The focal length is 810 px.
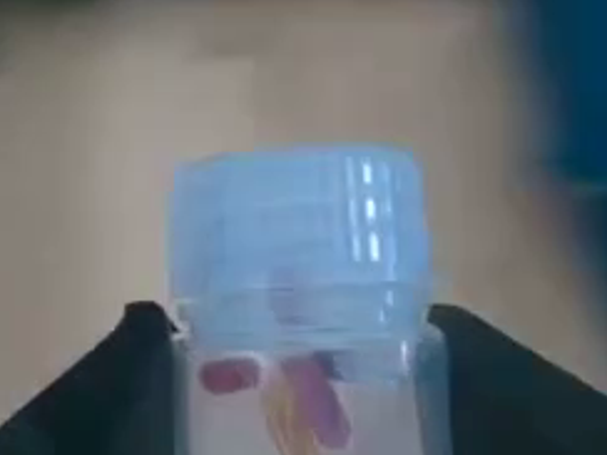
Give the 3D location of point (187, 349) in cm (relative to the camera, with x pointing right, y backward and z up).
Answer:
(-1.4, -9.4, -1.4)

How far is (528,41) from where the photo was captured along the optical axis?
0.473 meters

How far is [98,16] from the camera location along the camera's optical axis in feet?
1.363

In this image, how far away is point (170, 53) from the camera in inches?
16.44

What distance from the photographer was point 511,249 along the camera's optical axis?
1.383 feet

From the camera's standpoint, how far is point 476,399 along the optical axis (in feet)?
0.268

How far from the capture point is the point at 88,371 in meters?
0.077

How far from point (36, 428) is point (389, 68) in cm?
40.1

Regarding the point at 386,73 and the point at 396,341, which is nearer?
the point at 396,341

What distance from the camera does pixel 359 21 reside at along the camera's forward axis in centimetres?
45.5

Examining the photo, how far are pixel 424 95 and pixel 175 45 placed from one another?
0.448ft

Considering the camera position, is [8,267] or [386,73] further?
[386,73]

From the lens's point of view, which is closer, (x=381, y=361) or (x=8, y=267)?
(x=381, y=361)

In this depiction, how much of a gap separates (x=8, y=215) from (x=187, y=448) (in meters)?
0.300

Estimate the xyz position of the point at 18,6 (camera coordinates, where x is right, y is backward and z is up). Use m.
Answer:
(-0.149, -0.405, 0.115)

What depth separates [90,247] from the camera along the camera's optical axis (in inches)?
14.42

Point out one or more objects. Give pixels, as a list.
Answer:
- small clear bottle (304, 426)

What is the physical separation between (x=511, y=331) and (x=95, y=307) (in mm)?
198
